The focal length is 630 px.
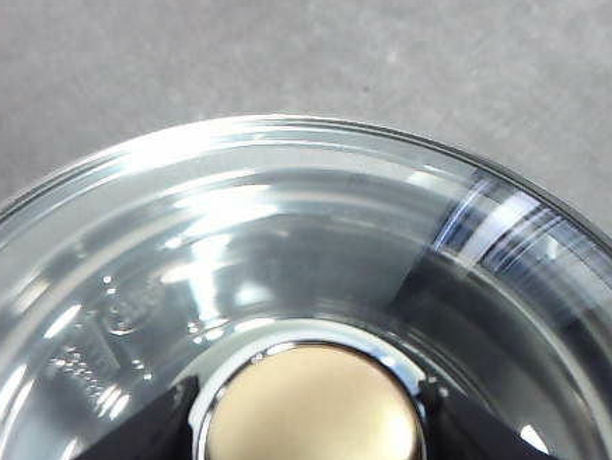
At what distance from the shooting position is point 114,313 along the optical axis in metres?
0.180

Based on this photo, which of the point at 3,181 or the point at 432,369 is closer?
the point at 432,369

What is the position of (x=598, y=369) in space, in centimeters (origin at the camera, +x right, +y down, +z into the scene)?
(7.5, 3.6, 16.2)

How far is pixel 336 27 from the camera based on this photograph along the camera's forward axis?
51.1 centimetres

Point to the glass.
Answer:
(273, 251)

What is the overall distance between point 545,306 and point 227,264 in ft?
0.297

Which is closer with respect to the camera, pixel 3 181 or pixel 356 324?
pixel 356 324

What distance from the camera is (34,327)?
16.9cm

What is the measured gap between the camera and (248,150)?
0.187 metres

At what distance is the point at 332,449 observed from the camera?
0.101 m

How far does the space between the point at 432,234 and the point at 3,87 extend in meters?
0.391

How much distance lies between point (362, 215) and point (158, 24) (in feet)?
1.241

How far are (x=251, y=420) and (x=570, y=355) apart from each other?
0.328 feet

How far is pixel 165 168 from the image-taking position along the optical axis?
18.3cm

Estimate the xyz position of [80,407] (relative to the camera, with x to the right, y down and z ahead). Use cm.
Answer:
(-6.3, 5.0, 17.7)

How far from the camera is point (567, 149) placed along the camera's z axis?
450 millimetres

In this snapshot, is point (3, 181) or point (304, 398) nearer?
point (304, 398)

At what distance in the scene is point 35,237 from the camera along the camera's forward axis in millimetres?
172
